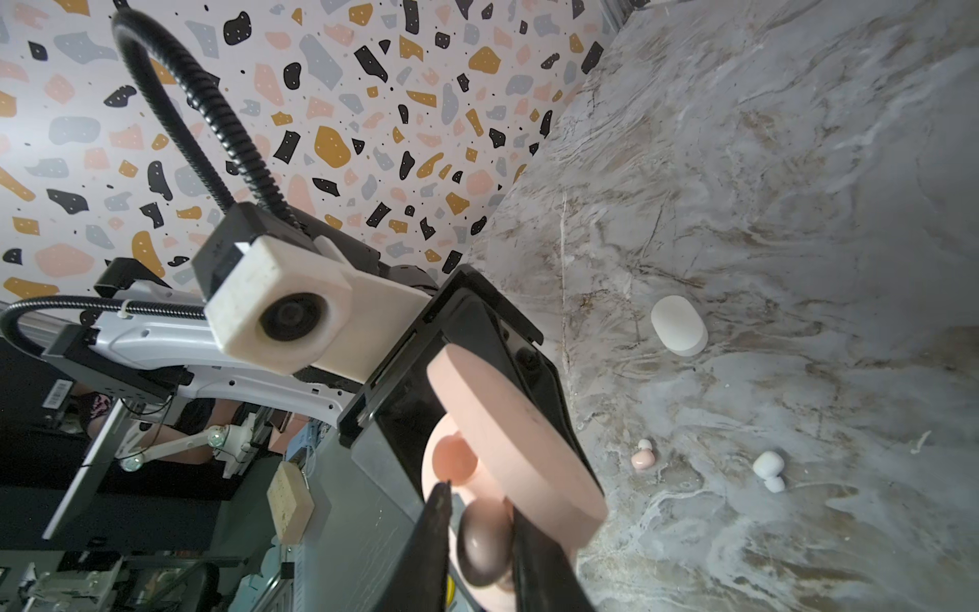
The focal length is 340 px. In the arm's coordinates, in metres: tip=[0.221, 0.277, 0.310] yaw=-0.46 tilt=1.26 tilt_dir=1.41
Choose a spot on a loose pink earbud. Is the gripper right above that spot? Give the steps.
Loose pink earbud: at (644, 458)
Spot straight below the gripper: (735, 557)
Gap right in the image ≈ -0.042 m
Gap up in the image ≈ 0.074 m
Image right, in the arm's axes = (cos(yaw), sin(yaw)) = (cos(-0.46), sin(-0.46)) = (0.896, -0.444)
Image up, in the arm's axes = (-sin(yaw), cos(yaw)) = (0.444, 0.896)
Move = gap right × image right + gap up × image up = -0.042 × (0.896, -0.444) + 0.074 × (0.444, 0.896) = (-0.005, 0.085) m
New position = tip + move = (0.221, 0.277) + (-0.005, 0.085) = (0.216, 0.362) m
Length of the move = √((-0.005)² + 0.085²) = 0.085 m
Lined up (within 0.02 m)? 0.085 ≥ 0.02, so no
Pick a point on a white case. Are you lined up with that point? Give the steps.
White case: at (678, 324)
Spot straight below the gripper: (735, 557)
Gap right in the image ≈ 0.031 m, ignoring height (the point only appears left of the landing spot because of the viewpoint)
Gap up in the image ≈ 0.176 m
Image right, in the arm's axes = (cos(yaw), sin(yaw)) = (cos(-0.46), sin(-0.46)) = (0.896, -0.444)
Image up, in the arm's axes = (-sin(yaw), cos(yaw)) = (0.444, 0.896)
Move = gap right × image right + gap up × image up = 0.031 × (0.896, -0.444) + 0.176 × (0.444, 0.896) = (0.106, 0.144) m
New position = tip + move = (0.221, 0.277) + (0.106, 0.144) = (0.327, 0.421) m
Length of the move = √(0.106² + 0.144²) = 0.179 m
Lined up (within 0.02 m)? 0.179 ≥ 0.02, so no
